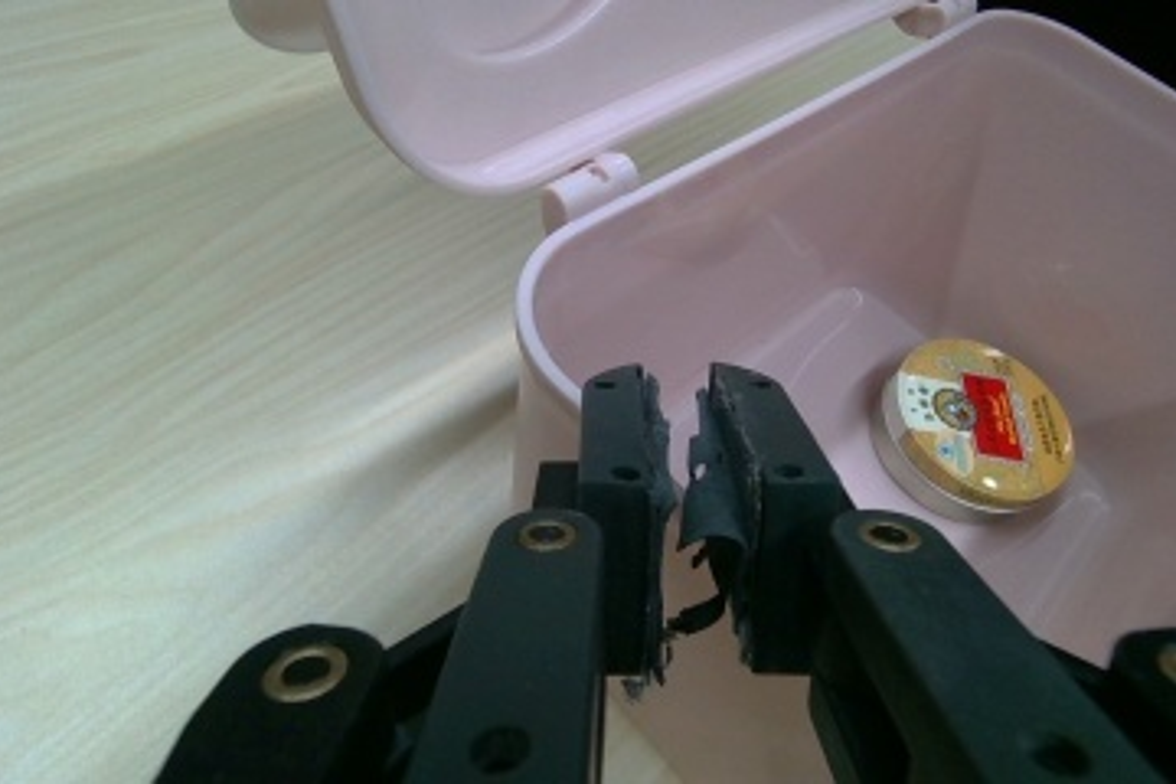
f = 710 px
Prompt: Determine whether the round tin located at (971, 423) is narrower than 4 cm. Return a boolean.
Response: false

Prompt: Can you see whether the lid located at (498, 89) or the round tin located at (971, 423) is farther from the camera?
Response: the round tin

